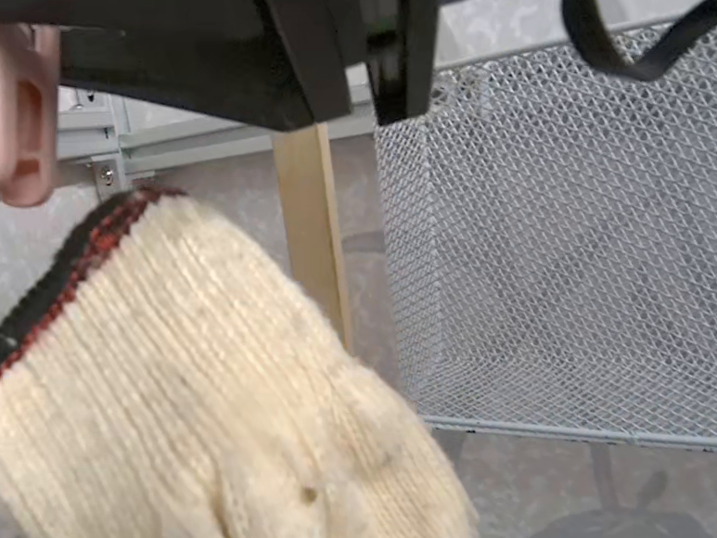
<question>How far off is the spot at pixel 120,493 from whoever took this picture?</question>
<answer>Around 8 centimetres.</answer>
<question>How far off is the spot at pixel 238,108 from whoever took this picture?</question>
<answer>Around 14 centimetres.</answer>
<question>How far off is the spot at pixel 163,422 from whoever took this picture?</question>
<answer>Around 9 centimetres.</answer>
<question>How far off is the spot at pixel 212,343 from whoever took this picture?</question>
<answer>Around 9 centimetres.</answer>
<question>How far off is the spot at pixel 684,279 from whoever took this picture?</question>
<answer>Around 40 centimetres.</answer>
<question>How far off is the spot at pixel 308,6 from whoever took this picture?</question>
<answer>Around 10 centimetres.</answer>
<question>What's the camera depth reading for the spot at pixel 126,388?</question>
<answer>Around 9 centimetres.</answer>
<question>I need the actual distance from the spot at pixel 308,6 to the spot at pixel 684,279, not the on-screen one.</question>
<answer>Looks like 36 centimetres.</answer>
